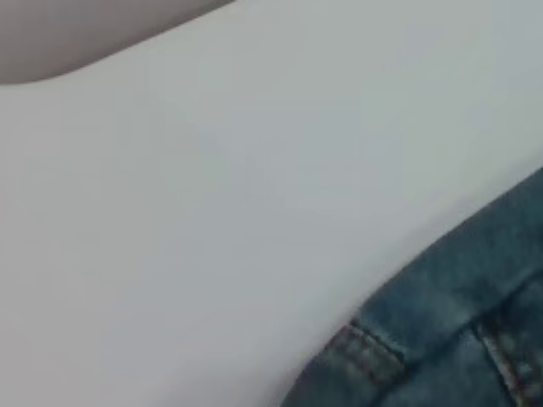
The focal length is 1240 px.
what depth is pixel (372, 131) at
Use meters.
0.375 meters.
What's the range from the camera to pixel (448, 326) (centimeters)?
32.2 centimeters.
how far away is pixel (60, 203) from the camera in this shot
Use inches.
14.7 inches.
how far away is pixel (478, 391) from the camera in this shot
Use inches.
12.3 inches.
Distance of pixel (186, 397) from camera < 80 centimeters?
Yes.
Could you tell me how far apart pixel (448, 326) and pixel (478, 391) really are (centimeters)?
1.9 centimeters.
